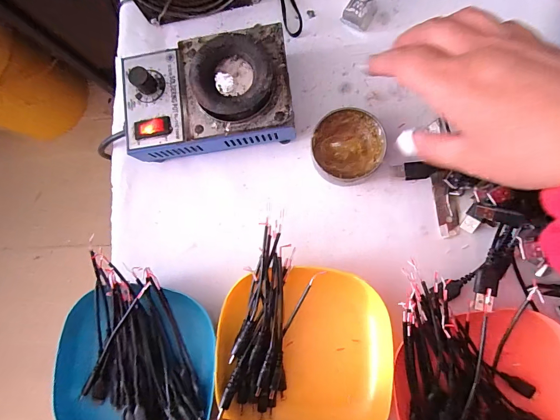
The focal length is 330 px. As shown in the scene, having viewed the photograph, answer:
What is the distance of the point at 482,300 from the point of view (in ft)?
0.82

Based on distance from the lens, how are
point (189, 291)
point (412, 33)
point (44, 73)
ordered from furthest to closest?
1. point (44, 73)
2. point (189, 291)
3. point (412, 33)

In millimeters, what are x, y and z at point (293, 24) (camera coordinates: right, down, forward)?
(13, -184, 331)

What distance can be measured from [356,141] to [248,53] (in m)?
0.12

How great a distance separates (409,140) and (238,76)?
145 mm

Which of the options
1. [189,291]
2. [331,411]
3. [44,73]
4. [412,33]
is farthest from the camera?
[44,73]

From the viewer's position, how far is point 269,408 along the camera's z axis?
0.28 metres

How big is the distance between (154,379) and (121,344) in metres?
0.04

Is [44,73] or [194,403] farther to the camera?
[44,73]

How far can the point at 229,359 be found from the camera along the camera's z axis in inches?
10.87

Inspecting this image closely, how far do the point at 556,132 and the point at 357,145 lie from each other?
0.16 m

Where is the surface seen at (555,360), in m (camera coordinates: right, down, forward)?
(0.213, 0.117, 0.257)

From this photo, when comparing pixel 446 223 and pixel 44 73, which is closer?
pixel 446 223

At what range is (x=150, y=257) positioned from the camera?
1.071 feet

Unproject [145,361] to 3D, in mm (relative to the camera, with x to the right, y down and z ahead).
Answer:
(-118, 133, 292)

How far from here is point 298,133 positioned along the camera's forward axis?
31.9 centimetres

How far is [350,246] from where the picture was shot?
300 millimetres

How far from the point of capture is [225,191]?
1.063 feet

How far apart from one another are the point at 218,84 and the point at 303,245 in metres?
0.16

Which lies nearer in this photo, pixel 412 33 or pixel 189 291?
pixel 412 33

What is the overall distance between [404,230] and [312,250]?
0.08 meters

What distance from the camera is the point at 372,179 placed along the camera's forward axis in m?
0.31

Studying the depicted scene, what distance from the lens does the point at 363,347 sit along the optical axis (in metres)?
0.28
